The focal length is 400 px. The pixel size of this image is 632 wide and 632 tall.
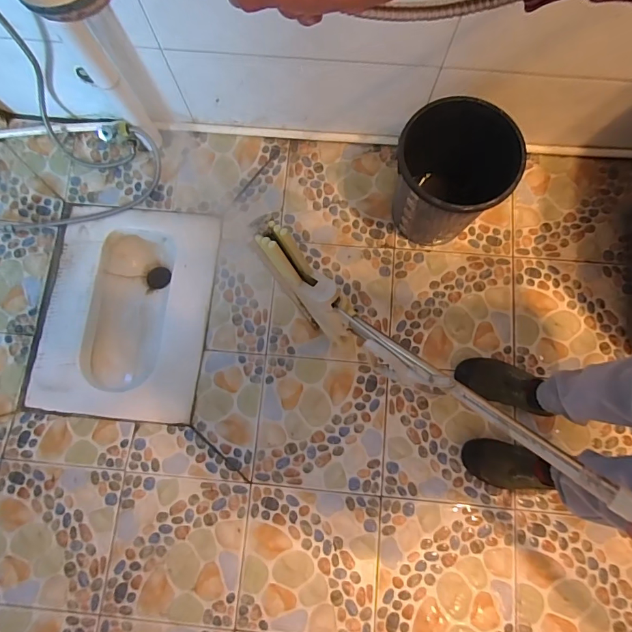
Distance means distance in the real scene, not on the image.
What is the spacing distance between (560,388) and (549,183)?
1.938 ft

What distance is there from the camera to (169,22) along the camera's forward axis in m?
0.80

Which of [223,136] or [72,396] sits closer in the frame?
[72,396]

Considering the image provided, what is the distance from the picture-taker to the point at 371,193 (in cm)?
106.4

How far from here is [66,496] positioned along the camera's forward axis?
2.966 feet

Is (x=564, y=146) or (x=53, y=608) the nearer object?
(x=53, y=608)

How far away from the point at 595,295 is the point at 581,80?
48.7 cm

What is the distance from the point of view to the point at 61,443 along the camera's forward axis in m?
0.95

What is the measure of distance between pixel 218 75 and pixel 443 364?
864 millimetres

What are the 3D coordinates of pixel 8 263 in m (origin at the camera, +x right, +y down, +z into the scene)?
(-0.806, -0.139, 1.048)

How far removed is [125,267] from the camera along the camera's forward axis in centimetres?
115.7

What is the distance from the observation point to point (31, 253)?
1.06m

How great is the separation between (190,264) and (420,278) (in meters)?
0.60

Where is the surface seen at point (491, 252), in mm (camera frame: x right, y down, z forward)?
(445, -161, 1016)

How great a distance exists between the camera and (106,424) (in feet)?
3.16

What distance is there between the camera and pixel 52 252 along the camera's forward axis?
3.496ft

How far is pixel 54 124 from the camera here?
1.10m

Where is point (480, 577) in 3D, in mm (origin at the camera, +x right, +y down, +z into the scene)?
(358, 569, 871)

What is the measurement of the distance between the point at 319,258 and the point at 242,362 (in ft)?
1.07

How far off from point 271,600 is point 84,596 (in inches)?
16.12

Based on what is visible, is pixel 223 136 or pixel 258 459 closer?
pixel 258 459
